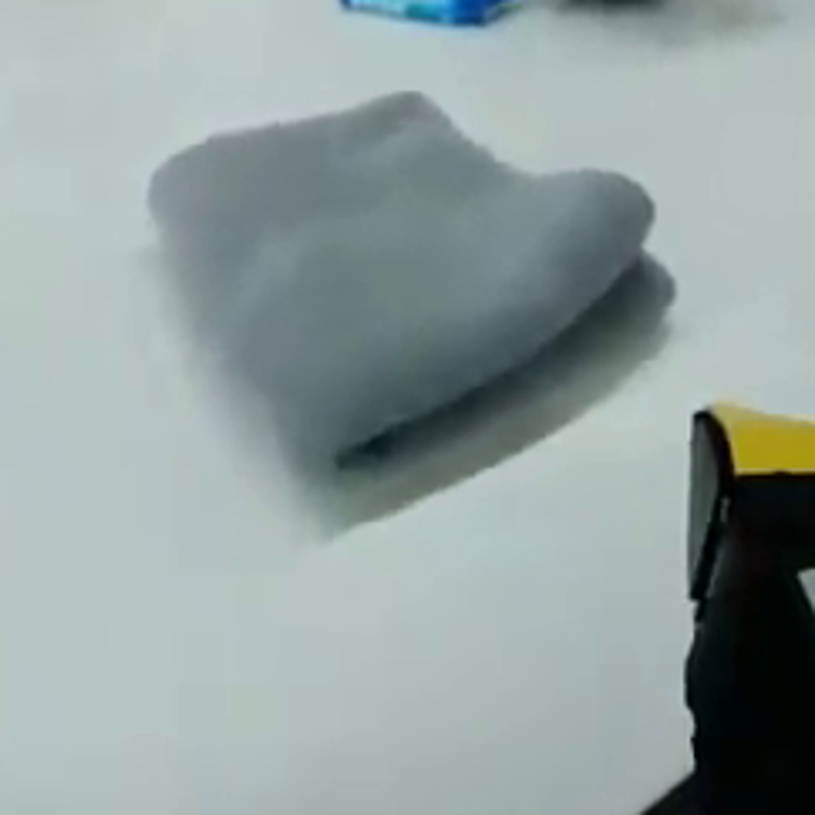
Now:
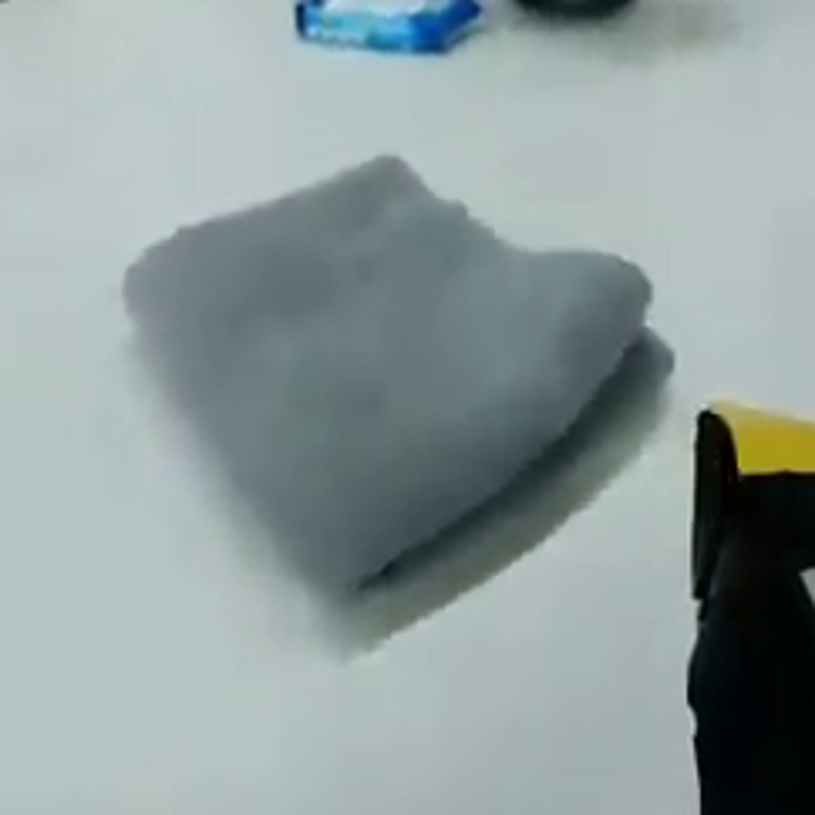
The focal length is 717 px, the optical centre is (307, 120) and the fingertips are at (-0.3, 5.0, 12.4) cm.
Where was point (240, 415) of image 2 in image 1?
[244, 301]
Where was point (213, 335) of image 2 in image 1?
[227, 230]
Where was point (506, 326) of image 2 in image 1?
[509, 236]
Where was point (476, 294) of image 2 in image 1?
[482, 207]
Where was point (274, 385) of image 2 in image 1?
[280, 275]
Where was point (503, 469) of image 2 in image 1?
[501, 359]
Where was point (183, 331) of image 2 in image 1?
[198, 227]
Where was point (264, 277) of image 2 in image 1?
[281, 182]
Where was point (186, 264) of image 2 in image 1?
[209, 169]
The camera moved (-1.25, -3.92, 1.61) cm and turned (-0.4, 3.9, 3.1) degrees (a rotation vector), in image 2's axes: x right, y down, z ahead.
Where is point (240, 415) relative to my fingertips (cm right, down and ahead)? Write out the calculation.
Match in image 1: (244, 301)
Lens distortion: too large to triangulate
Estimated depth ~ 23.8 cm
Right of the camera ~ -2.4 cm
Down from the camera ~ 10.5 cm
Offset = (right, down, depth) - fingertips = (-2.4, 10.5, 23.8) - (-0.3, 5.0, 12.4) = (-2.1, 5.5, 11.4) cm
Would the fingertips close on that exact spot? no
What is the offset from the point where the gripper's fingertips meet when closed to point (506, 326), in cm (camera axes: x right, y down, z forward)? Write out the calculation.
Match in image 1: (509, 236)
Lens distortion: too large to triangulate
Estimated depth ~ 25.7 cm
Right of the camera ~ 7.5 cm
Down from the camera ~ 7.9 cm
Offset = (right, down, depth) - fingertips = (7.5, 7.9, 25.7) - (-0.3, 5.0, 12.4) = (7.8, 2.9, 13.3) cm
Would the fingertips close on that exact spot? no
